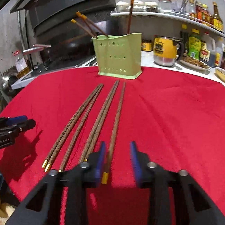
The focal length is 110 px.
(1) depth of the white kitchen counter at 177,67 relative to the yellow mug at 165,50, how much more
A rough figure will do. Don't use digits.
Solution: two inches
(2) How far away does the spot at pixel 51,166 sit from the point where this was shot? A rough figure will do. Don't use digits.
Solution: five inches
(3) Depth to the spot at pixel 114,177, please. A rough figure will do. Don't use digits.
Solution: five inches
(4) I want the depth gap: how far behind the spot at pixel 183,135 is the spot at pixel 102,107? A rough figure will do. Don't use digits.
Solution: three inches
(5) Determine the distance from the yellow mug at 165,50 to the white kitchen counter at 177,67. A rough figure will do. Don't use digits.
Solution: four inches
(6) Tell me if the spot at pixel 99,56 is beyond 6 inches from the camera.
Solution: yes
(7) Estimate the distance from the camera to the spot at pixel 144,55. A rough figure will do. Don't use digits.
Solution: twenty-two inches
